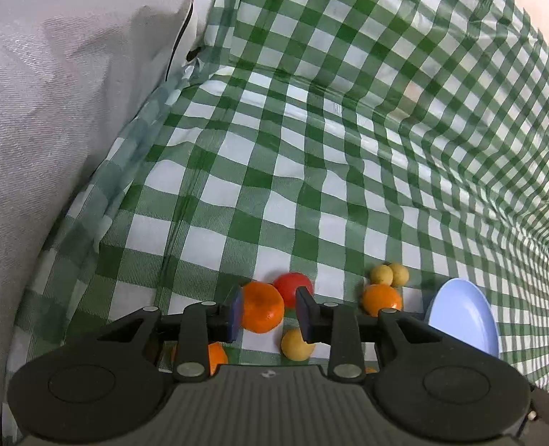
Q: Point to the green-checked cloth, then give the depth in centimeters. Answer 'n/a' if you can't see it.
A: (x=314, y=150), 32.6 centimeters
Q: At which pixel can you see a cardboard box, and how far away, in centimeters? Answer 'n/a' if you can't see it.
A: n/a
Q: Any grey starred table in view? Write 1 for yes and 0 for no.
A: 0
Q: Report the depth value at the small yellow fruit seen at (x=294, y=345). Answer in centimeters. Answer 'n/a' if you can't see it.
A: 18.5 centimeters.
